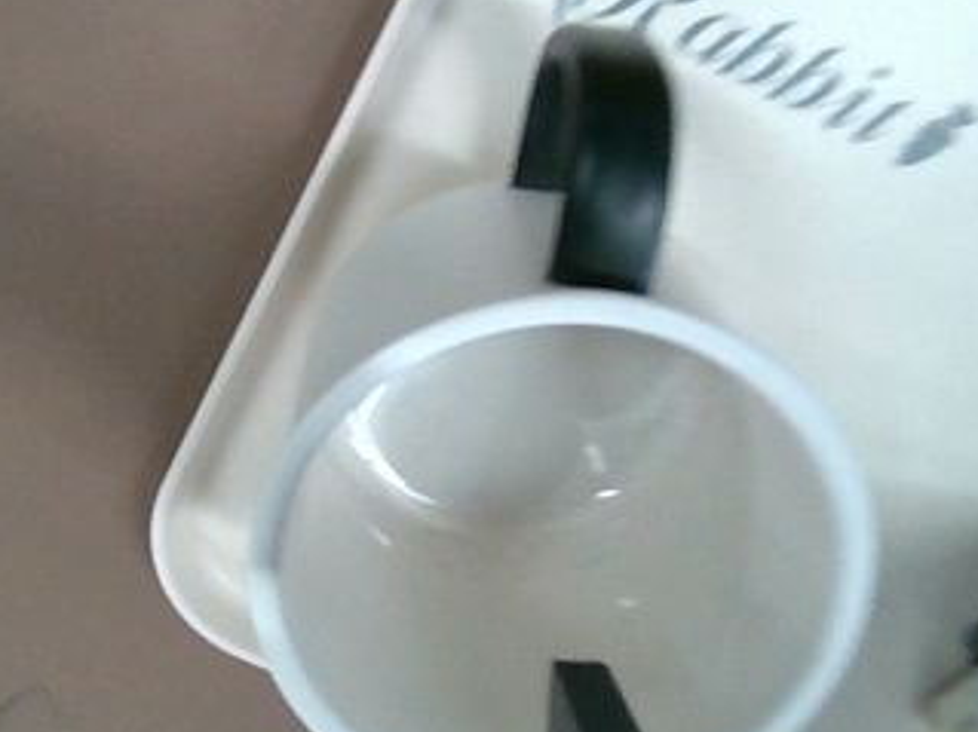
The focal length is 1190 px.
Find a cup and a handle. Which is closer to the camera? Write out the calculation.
Cup: at (541, 467), depth ≈ 26.4 cm
Handle: at (596, 145), depth ≈ 16.8 cm
Depths: 16.8 < 26.4
Answer: handle
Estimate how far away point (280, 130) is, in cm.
24.8
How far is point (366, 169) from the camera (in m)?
0.243
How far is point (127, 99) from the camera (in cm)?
24.7
